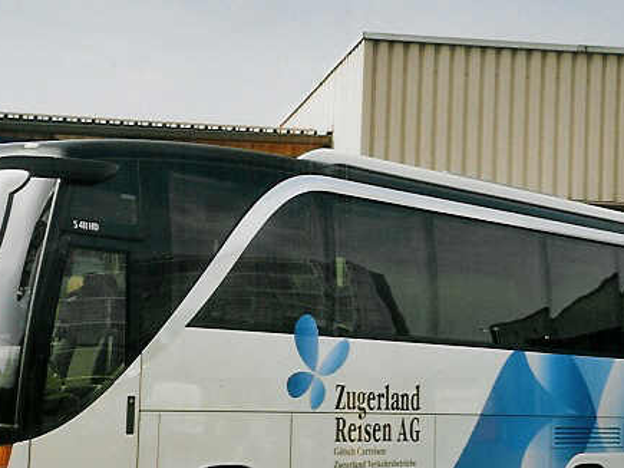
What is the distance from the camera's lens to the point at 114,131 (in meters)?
17.1

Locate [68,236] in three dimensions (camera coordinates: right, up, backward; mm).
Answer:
(-1552, -14, -8837)

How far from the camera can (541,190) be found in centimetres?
1883

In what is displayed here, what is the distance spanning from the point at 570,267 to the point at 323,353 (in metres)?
4.06

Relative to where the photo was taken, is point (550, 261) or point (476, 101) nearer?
point (550, 261)

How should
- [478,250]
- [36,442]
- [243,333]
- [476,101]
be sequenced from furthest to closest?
[476,101], [478,250], [243,333], [36,442]

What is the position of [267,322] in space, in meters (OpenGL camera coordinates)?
(-0.33, -0.65, -10.22)

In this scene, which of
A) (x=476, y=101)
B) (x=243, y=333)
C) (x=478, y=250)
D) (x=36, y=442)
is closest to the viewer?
(x=36, y=442)

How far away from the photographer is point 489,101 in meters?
18.7

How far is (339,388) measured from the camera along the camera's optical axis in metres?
10.9

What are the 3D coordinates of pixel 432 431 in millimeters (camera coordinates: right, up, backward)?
(1030, -1686, -11884)

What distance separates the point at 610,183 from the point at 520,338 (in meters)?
6.41

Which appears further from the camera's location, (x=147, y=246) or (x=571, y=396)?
(x=571, y=396)

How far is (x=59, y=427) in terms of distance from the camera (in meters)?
8.57

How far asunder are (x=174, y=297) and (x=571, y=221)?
5925 millimetres

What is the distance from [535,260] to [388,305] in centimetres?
253

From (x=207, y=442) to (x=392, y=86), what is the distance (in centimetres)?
954

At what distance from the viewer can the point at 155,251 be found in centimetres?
942

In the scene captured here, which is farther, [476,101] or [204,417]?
[476,101]

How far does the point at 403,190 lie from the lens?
471 inches

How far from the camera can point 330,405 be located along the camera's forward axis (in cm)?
1081

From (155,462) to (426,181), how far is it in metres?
4.15

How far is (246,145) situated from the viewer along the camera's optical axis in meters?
17.7
